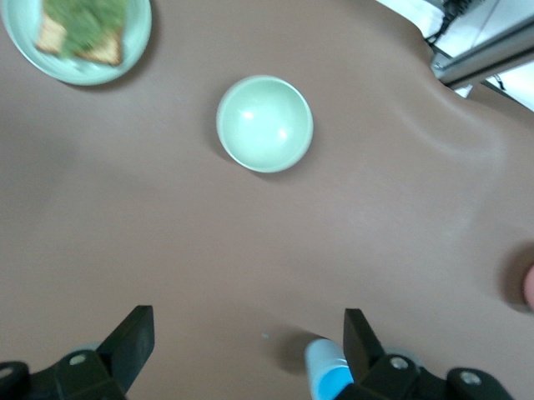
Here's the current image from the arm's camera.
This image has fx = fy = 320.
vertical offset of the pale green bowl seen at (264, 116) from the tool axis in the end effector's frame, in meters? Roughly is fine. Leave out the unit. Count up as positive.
0.17
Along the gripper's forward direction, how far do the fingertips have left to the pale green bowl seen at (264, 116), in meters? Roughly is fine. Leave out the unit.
0.36
